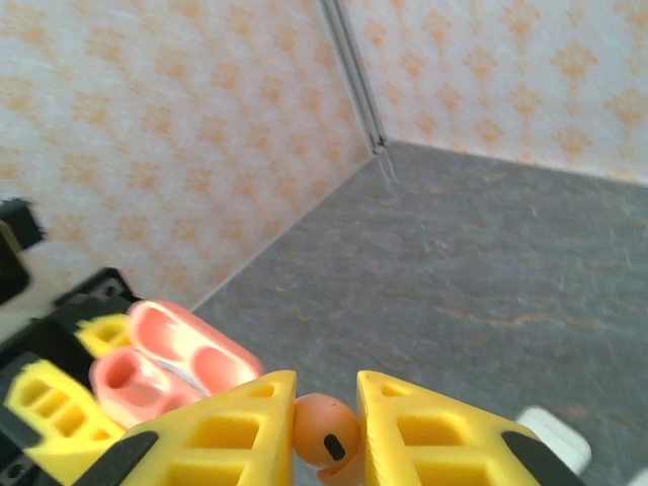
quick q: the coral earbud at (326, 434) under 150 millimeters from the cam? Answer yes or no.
Yes
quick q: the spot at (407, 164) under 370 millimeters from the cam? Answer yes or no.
No
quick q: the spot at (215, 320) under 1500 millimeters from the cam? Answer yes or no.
Yes
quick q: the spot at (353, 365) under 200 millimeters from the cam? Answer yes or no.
No
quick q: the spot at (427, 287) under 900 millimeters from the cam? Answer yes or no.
Yes
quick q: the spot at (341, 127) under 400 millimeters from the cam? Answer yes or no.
No
